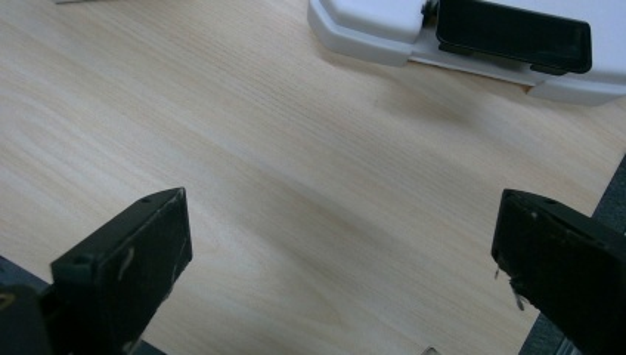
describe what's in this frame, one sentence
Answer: Two black gripper fingers reach in over a light wood-grain surface, with a pale plastic object that has a glossy black panel at the top right.
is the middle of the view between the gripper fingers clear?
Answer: Yes, just bare surface there.
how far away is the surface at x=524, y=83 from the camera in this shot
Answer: 6.5 inches
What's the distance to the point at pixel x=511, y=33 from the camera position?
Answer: 5.3 inches
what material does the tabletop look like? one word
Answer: Wood
